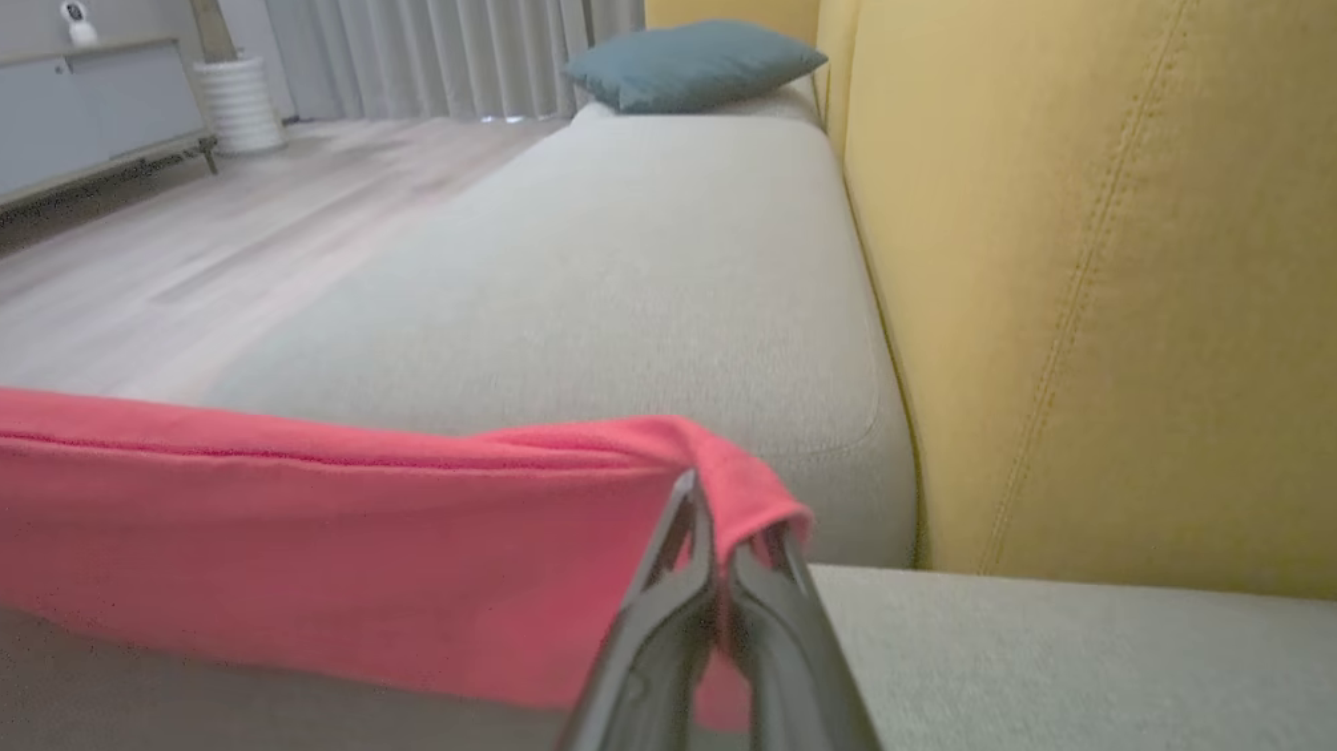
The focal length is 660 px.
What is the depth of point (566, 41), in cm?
311.1
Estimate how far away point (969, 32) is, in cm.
43.4
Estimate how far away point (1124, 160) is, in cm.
27.4
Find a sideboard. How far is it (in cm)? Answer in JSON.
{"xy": [24, 129], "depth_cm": 180.7}
